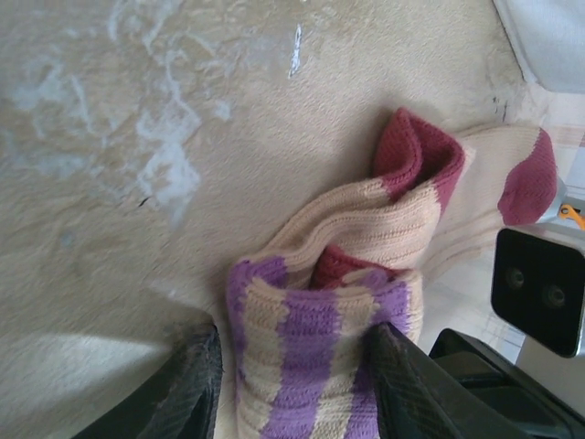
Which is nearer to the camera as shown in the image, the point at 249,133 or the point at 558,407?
the point at 249,133

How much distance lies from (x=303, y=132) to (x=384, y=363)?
0.203ft

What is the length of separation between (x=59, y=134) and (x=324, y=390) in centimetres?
8.0

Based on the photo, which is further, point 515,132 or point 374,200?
point 515,132

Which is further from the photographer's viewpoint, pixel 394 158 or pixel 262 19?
pixel 394 158

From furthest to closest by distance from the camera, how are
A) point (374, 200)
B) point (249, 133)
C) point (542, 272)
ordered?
point (542, 272), point (374, 200), point (249, 133)

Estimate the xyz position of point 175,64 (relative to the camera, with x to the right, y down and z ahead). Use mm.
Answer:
(-22, -29, 68)

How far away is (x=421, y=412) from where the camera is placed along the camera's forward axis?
0.063m

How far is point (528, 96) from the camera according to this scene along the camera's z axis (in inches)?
9.51

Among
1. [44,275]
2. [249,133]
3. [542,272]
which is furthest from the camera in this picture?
[542,272]

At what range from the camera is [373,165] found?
126 millimetres

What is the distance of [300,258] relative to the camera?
0.309 feet

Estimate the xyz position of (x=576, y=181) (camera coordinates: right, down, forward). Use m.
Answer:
(0.399, -0.049, 0.489)

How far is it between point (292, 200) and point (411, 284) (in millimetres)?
39

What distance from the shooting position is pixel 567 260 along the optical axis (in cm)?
12.4

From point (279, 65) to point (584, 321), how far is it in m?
0.131

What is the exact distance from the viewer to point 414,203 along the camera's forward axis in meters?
0.103

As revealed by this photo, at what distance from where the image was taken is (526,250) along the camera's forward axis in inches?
5.47

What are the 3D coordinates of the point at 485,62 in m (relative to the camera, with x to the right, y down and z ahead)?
(0.097, -0.076, 0.173)

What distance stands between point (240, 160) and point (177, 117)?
0.019 meters

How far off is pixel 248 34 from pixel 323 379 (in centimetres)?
8.2

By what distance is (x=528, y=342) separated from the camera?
0.150 meters

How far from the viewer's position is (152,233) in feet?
0.246
